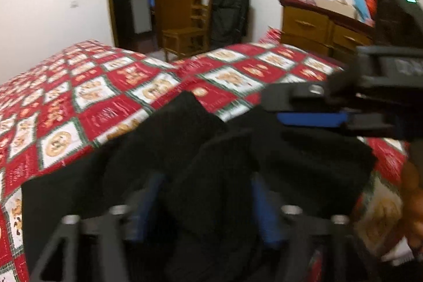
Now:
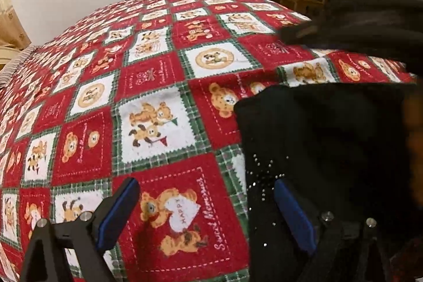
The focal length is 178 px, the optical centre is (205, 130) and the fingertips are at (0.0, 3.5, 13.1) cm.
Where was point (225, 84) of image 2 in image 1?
[59, 169]
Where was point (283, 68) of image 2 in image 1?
[96, 140]
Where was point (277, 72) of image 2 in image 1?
[92, 146]
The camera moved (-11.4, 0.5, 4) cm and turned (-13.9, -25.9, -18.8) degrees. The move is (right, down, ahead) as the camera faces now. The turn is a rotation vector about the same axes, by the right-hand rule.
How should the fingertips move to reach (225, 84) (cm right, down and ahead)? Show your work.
Same point in image 1: (59, 169)
Lens distortion: too large to triangulate
Depth by eye: about 17.9 cm
Right of the camera: about 2.2 cm
Down from the camera: about -4.7 cm
Offset = (right, down, depth) - fingertips = (2.2, -4.7, 17.9) - (0.0, 3.5, 13.1) = (2.2, -8.2, 4.8) cm
Is that point where the fingertips would close? no
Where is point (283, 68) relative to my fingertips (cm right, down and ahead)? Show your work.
Same point in image 1: (96, 140)
Lens distortion: too large to triangulate
Depth by eye: about 17.7 cm
Right of the camera: about 8.8 cm
Down from the camera: about -6.9 cm
Offset = (right, down, depth) - fingertips = (8.8, -6.9, 17.7) - (0.0, 3.5, 13.1) = (8.8, -10.4, 4.6) cm
Is that point where the fingertips would close? no
